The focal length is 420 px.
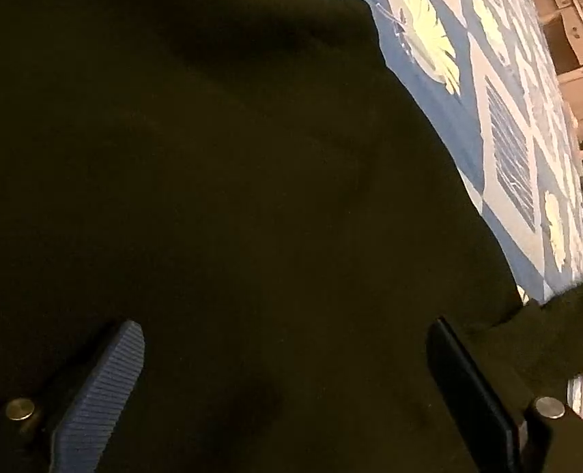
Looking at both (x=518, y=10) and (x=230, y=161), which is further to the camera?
(x=518, y=10)

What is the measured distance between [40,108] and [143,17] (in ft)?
0.177

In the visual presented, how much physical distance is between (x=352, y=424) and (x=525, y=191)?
1.445 feet

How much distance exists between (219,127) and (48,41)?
0.071 meters

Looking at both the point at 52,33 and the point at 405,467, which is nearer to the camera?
the point at 52,33

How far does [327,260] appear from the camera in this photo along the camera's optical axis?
183 mm

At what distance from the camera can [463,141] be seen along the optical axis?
351 mm

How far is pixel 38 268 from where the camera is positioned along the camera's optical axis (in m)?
0.100

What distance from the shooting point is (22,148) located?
0.100m

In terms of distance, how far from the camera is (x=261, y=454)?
0.467ft

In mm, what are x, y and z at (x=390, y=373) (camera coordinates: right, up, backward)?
(50, -70, -202)

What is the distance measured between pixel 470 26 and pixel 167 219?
20.76 inches

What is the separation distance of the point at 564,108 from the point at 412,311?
1249 mm

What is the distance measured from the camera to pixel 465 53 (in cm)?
42.2

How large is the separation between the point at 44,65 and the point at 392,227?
18.0 centimetres

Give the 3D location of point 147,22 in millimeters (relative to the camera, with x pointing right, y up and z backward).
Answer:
(-53, 78, -133)

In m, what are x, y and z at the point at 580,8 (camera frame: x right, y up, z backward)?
(1.942, 1.473, -1.973)

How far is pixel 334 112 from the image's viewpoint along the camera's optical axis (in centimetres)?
19.7

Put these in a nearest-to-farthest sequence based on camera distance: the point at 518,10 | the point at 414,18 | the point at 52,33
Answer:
the point at 52,33 < the point at 414,18 < the point at 518,10

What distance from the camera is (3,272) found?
0.093m

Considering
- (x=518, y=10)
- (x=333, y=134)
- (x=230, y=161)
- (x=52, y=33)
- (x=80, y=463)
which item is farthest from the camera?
(x=518, y=10)

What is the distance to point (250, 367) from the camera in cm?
14.5

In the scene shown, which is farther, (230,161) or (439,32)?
(439,32)
